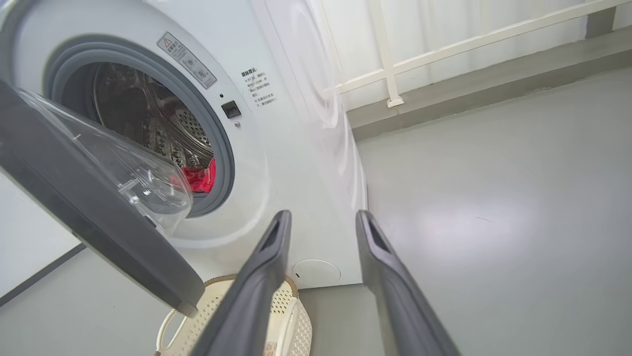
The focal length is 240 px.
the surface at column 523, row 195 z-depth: 57.2 cm
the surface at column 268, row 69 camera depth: 29.6 cm
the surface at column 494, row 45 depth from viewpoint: 101.9 cm
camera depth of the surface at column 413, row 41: 102.4 cm
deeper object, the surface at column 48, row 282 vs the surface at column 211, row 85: The surface at column 48, row 282
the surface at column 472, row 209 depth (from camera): 59.9 cm
